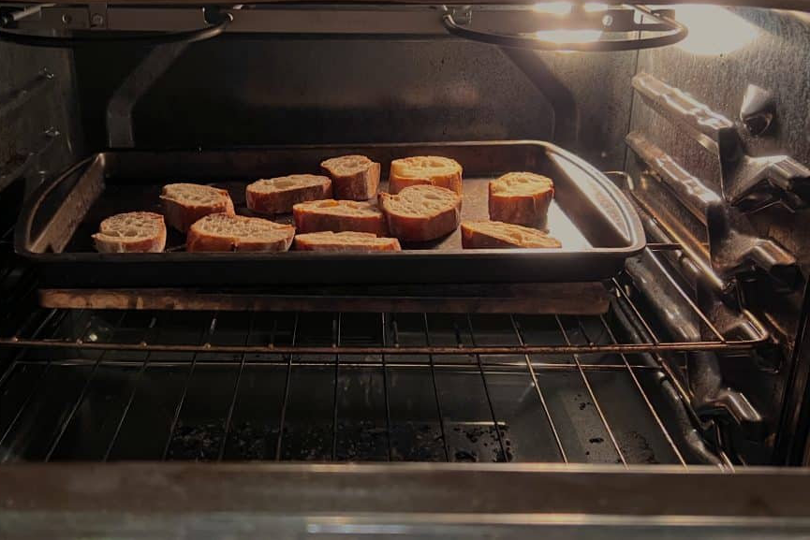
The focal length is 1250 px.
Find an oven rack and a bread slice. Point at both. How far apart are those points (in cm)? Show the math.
Oven rack: at (282, 328), depth ≈ 93.1 cm
Bread slice: at (239, 235), depth ≈ 84.9 cm
Gap in the image plane ≈ 7.3 cm
Depth gap = 93.1 - 84.9 = 8.2 cm
Total distance = √(gap in the image plane² + depth gap²) = √(7.3² + 8.2²) = 11.0 cm
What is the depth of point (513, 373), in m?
0.886
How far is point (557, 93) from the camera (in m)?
0.947
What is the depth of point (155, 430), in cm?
82.5
